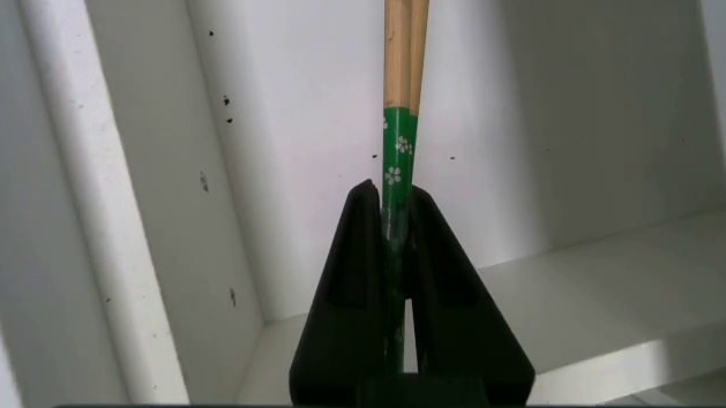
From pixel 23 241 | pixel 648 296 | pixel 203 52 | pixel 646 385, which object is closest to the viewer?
pixel 23 241

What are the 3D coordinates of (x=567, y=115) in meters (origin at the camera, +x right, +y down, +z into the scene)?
(0.140, -0.060, 0.256)

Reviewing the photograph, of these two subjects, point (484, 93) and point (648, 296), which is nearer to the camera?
point (648, 296)

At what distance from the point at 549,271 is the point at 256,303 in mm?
185

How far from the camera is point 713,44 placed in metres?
0.26

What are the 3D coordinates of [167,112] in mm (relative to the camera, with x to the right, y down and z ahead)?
(-85, -40, 163)

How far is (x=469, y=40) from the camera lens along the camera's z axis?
25.0 cm

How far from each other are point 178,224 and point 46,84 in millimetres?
61

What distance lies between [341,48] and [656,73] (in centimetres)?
21.7

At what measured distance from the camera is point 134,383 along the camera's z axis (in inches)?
4.80

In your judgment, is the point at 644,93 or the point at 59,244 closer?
the point at 59,244

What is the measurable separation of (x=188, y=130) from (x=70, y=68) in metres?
0.07

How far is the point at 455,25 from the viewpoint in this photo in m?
0.25

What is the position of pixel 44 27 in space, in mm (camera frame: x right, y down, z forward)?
(-97, -54, 113)

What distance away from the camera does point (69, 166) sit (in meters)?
0.12

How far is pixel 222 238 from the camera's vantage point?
201 millimetres

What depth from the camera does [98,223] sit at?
4.65 inches

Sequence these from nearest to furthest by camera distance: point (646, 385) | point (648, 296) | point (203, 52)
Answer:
point (646, 385), point (648, 296), point (203, 52)

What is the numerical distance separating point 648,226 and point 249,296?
0.28m

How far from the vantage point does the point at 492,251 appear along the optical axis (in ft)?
0.84

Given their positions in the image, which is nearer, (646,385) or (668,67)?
(646,385)

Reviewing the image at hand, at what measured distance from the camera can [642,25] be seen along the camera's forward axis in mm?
253

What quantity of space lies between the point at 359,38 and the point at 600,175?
7.48 inches
